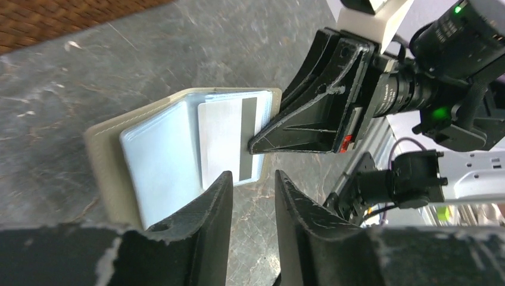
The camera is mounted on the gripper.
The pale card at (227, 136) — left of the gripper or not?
yep
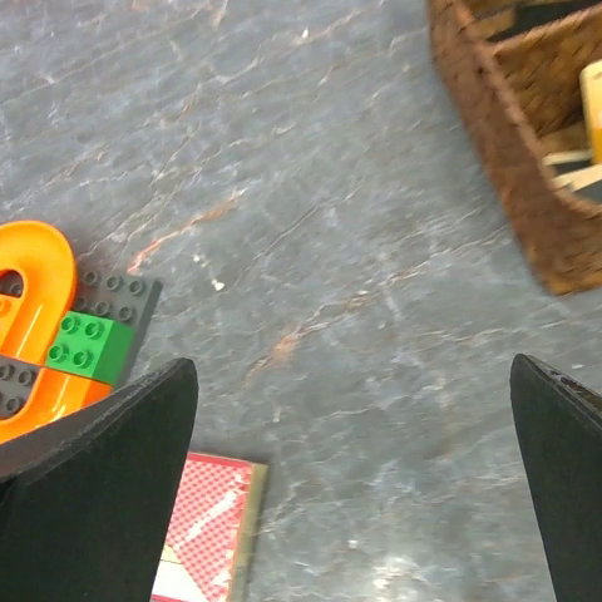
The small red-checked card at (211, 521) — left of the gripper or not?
yep
